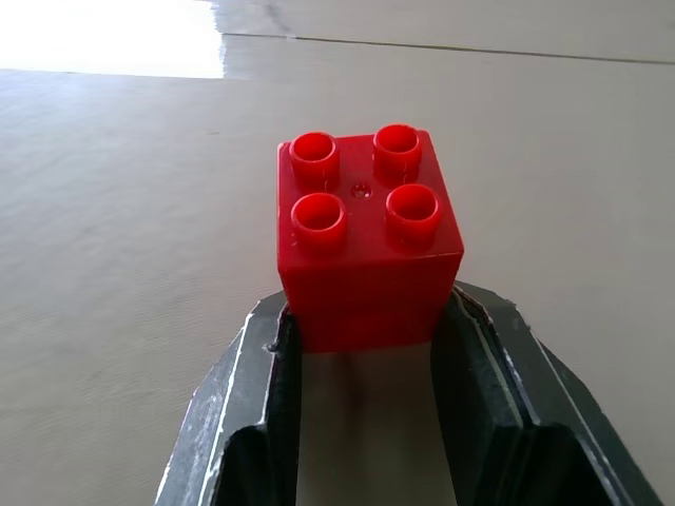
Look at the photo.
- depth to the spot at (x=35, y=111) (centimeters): 14
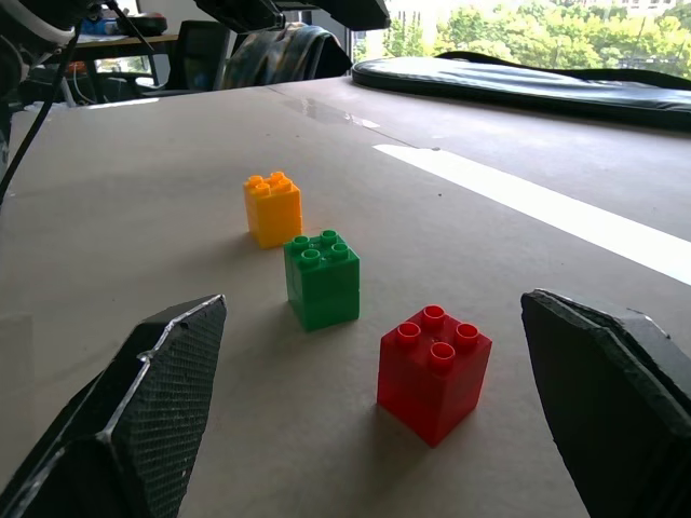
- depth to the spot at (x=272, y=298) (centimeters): 24
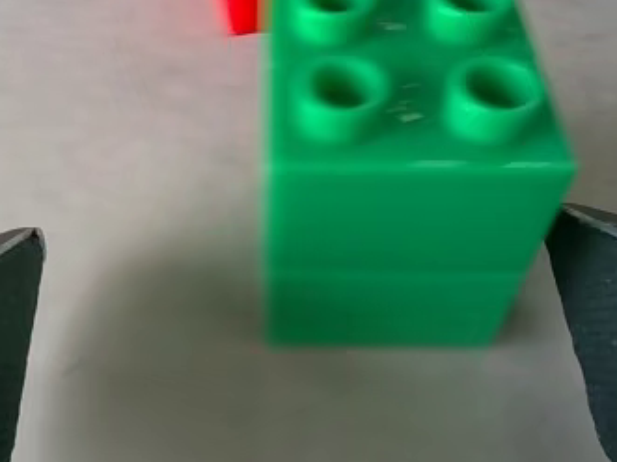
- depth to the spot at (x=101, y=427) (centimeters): 9
